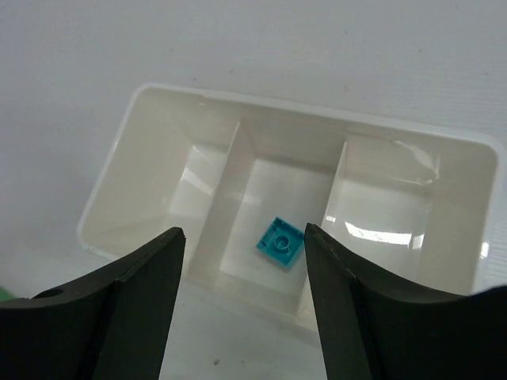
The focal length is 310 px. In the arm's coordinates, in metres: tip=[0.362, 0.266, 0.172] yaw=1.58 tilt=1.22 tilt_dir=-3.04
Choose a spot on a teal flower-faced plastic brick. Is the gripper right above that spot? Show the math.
Teal flower-faced plastic brick: pixel (282, 241)
Going straight down, the gripper lands at: (287, 262)
Error right in the image ≈ -0.004 m
Error up in the image ≈ 0.017 m
Image right, in the arm's axes = (cos(yaw), sin(yaw)) = (cos(1.58), sin(1.58)) = (-0.009, 1.000)
Image up, in the arm's axes = (-sin(yaw), cos(yaw)) = (-1.000, -0.009)
Move = error right × image right + error up × image up = -0.004 × (-0.009, 1.000) + 0.017 × (-1.000, -0.009) = (-0.017, -0.004) m
Goal = tip + move = (0.362, 0.266) + (-0.017, -0.004) = (0.345, 0.262) m
Distance to move = √((-0.017)² + (-0.004)²) = 0.017 m
Lined up (within 0.02 m)? 0.017 < 0.02, so yes
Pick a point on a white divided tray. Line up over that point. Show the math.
White divided tray: pixel (211, 164)
Going straight down, the gripper lands at: (287, 262)
Error right in the image ≈ -0.077 m
Error up in the image ≈ 0.105 m
Image right, in the arm's axes = (cos(yaw), sin(yaw)) = (cos(1.58), sin(1.58)) = (-0.009, 1.000)
Image up, in the arm's axes = (-sin(yaw), cos(yaw)) = (-1.000, -0.009)
Move = error right × image right + error up × image up = -0.077 × (-0.009, 1.000) + 0.105 × (-1.000, -0.009) = (-0.104, -0.078) m
Goal = tip + move = (0.362, 0.266) + (-0.104, -0.078) = (0.258, 0.188) m
Distance to move = √((-0.104)² + (-0.078)²) = 0.130 m
Lined up before moving (within 0.02 m)? 0.130 ≥ 0.02, so no
